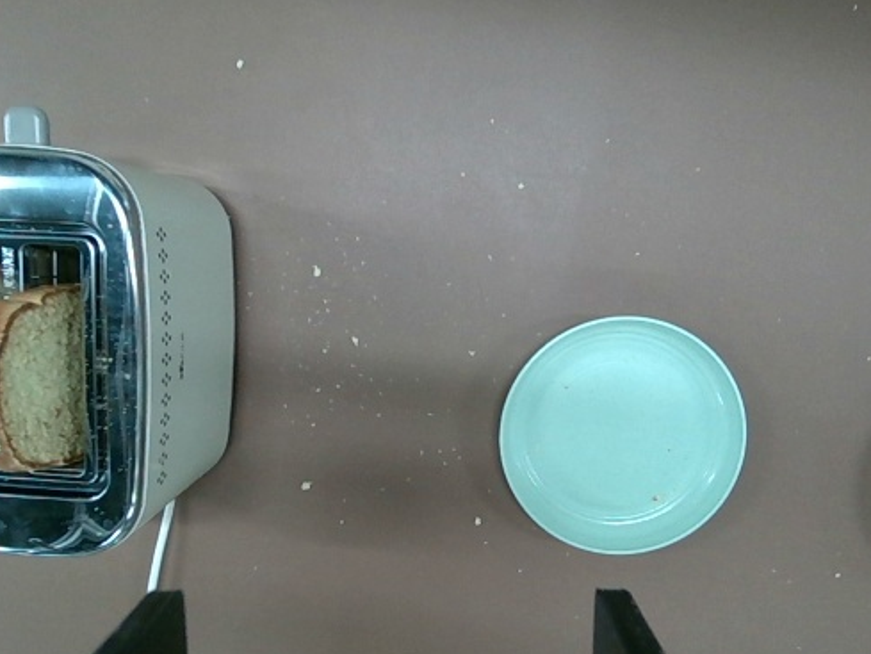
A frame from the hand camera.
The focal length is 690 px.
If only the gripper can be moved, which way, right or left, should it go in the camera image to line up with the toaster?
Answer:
Left
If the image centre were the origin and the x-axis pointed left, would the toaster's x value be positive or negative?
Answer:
Positive
